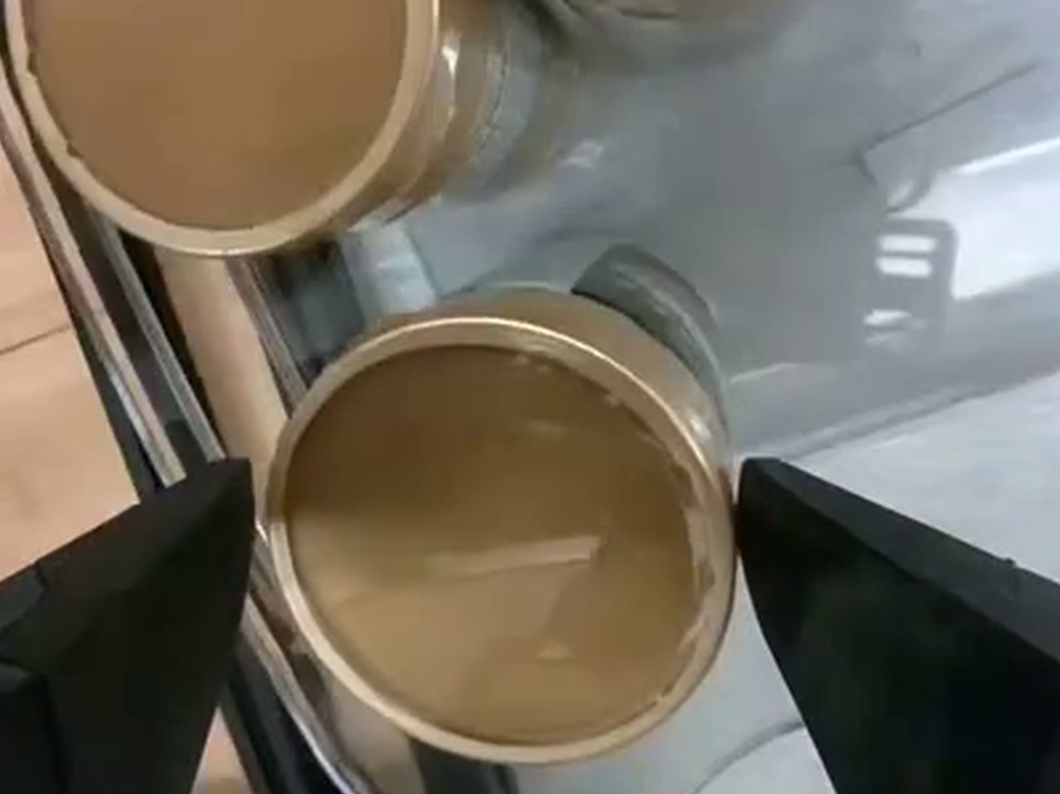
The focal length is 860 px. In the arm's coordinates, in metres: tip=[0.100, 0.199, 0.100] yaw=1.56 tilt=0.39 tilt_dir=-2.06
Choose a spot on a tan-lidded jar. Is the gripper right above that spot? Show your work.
Tan-lidded jar: pixel (500, 535)
Going straight down, the gripper lands at: (505, 502)
Error right in the picture: about 0.001 m
Error up in the picture: about -0.002 m
Picture right, in the arm's axes = (cos(yaw), sin(yaw)) = (cos(1.56), sin(1.56)) = (0.011, 1.000)
Picture up, in the arm's axes = (-sin(yaw), cos(yaw)) = (-1.000, 0.011)
Move = error right * picture right + error up * picture up = 0.001 * (0.011, 1.000) + (-0.002) * (-1.000, 0.011) = (0.002, 0.001) m
New position = tip + move = (0.100, 0.199) + (0.002, 0.001) = (0.102, 0.200) m
Distance to move = sqrt(0.002^2 + 0.001^2) = 0.002 m
Lined up (within 0.02 m)? 0.002 < 0.02, so yes
